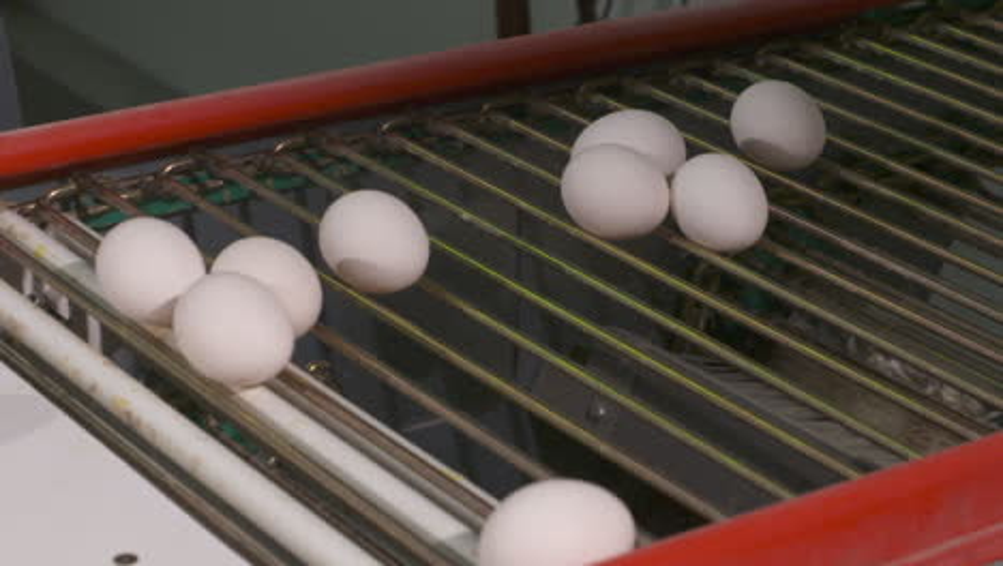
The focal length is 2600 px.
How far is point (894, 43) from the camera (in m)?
1.54
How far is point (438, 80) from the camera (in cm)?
137.2
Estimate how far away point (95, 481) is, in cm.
103.4
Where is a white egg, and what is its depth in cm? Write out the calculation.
Pixel: (232, 331)
Opposite edges: (183, 296), (283, 365)
Span in pixels = √((283 − 183)² + (365 − 296)²) = 121 px
True span ≈ 5.2 cm
Depth = focal length × true span ÷ span in pixels = 2600 × 5.2 ÷ 121 = 111.7 cm
